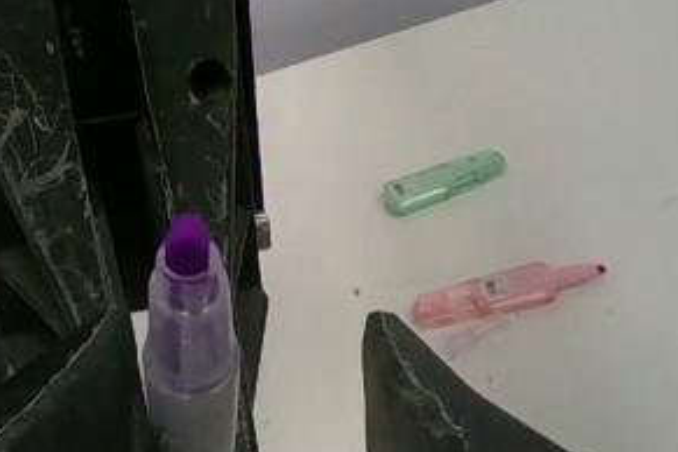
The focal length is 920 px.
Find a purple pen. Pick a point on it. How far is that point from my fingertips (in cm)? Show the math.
Where the fingertips would meet: at (246, 334), depth ≈ 14.9 cm
Purple pen: at (194, 336), depth ≈ 9.6 cm
Ahead = object depth - fingertip depth = 9.6 - 14.9 = -5.3 cm
Right of the fingertips ≈ -0.3 cm
Down from the fingertips ≈ -0.6 cm
Distance = √(ahead² + right² + down²) = √((-5.3)² + (-0.3)² + (-0.6)²) = 5.3 cm
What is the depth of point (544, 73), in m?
0.69
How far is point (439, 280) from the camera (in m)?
0.58
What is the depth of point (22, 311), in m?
0.20
